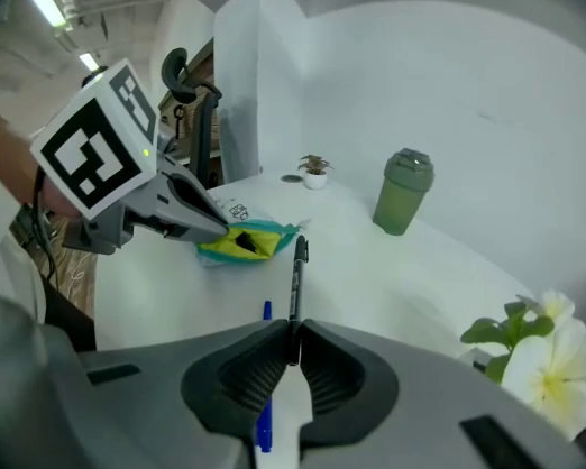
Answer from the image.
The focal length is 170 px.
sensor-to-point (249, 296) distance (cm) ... 19.5
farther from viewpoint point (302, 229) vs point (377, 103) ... point (377, 103)
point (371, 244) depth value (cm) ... 27.9
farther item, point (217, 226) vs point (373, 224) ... point (373, 224)
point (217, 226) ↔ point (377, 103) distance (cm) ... 51.4
